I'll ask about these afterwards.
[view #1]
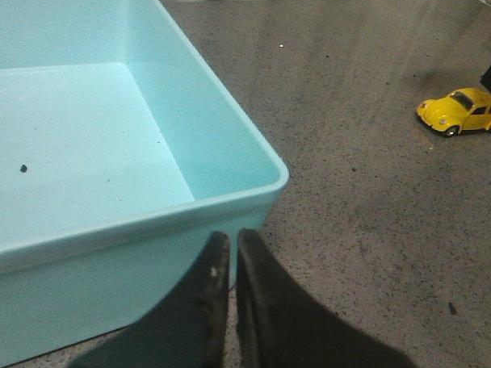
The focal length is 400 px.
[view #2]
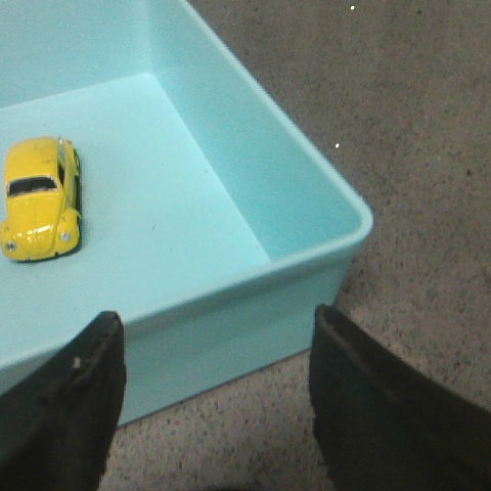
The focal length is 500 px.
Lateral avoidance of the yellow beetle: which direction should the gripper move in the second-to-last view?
left
